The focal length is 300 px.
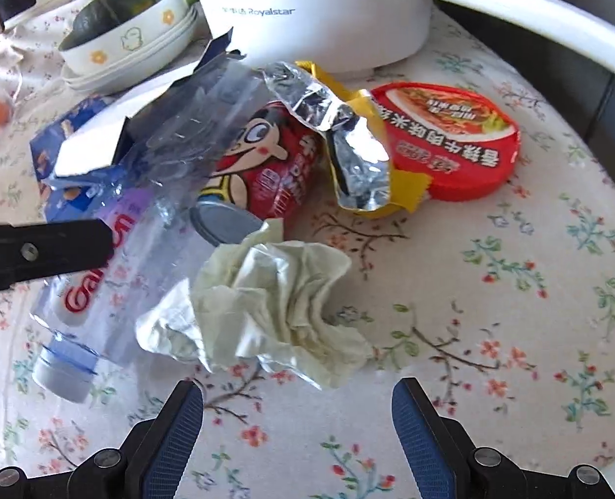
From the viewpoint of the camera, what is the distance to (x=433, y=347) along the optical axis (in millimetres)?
160

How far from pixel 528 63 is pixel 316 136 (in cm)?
44.9

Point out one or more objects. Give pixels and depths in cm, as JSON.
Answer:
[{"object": "foil wrapper", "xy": [348, 142], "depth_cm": 16.6}, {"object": "red round lid", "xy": [451, 137], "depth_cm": 22.3}, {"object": "crumpled tissue", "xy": [269, 305], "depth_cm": 14.0}]

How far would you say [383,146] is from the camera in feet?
0.511

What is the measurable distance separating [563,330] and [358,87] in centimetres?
23.8

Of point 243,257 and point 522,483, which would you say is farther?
point 243,257

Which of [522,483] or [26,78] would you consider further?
[26,78]

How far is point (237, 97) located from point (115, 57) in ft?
0.631

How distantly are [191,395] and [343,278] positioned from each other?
0.112 meters

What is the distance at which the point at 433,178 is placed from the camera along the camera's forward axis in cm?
19.9

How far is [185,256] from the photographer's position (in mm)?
204

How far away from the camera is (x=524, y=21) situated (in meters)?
0.194

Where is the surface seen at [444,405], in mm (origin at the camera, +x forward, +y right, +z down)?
(145, 64, 70)

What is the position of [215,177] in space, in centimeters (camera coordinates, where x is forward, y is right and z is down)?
(16.8, -4.4, -3.6)

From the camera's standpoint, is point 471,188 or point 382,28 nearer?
point 471,188

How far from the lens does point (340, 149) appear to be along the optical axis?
169 mm

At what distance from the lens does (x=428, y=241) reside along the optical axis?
0.193 meters

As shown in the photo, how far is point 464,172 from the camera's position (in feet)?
0.666
